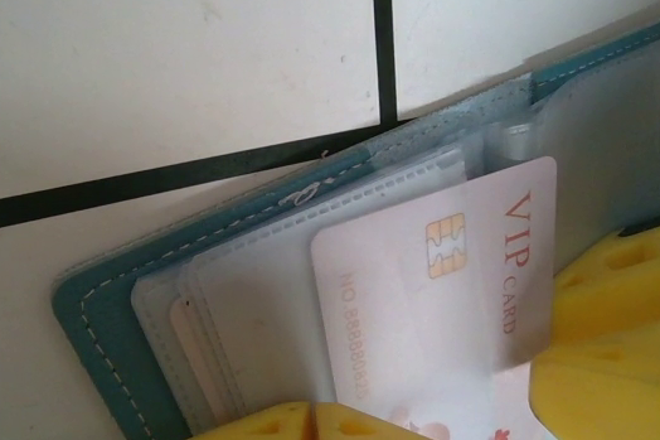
If someone at the camera is told to take the rightmost of the two, which do they pick, the pale whitish credit card at <436, 281> or the wallet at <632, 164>?
the wallet
The pale whitish credit card at <436, 281> should sit in the middle of the final image. Adding canvas is not allowed, only trimming: which side, left or right?
left
Starting from the middle of the photo, should the arm slide left or right to avoid the card holder at <95, 313>?
right
If this picture were rotated 90 degrees counterclockwise, which of the wallet or the pale whitish credit card at <436, 281> would be further left?
the wallet
Where, left or right, would the wallet be in a top-bottom flipped copy of the picture?
right
